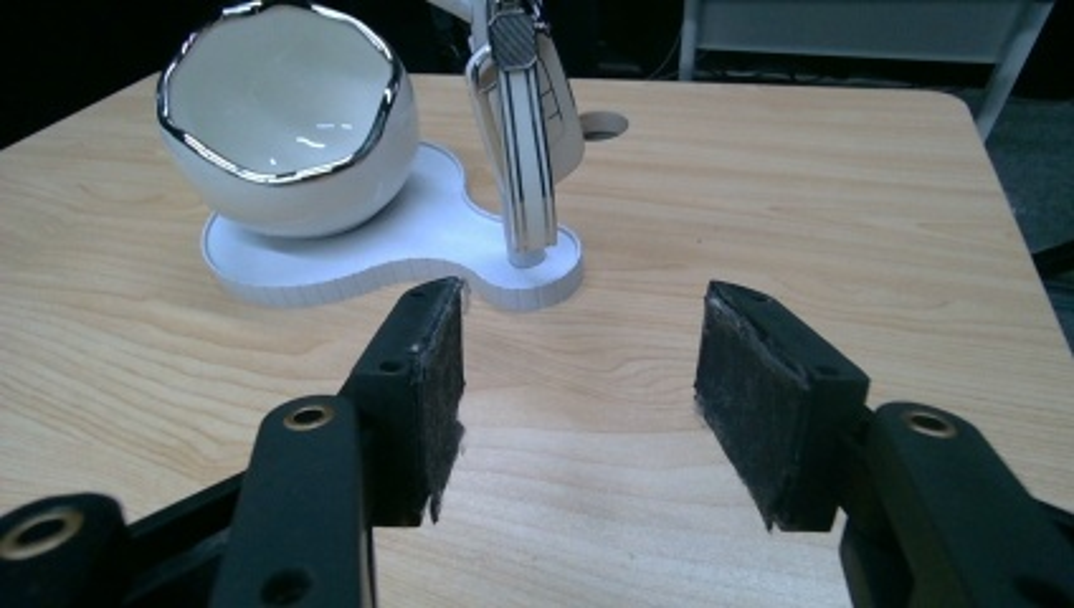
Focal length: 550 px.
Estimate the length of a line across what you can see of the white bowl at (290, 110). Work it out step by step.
Physical size ~ 12.6 cm
Edge pixels: (160, 120), (416, 120)
Size in pixels = 416 - 160 = 256 px
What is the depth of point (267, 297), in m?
0.303
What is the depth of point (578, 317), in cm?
27.3
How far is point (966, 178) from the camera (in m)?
0.322
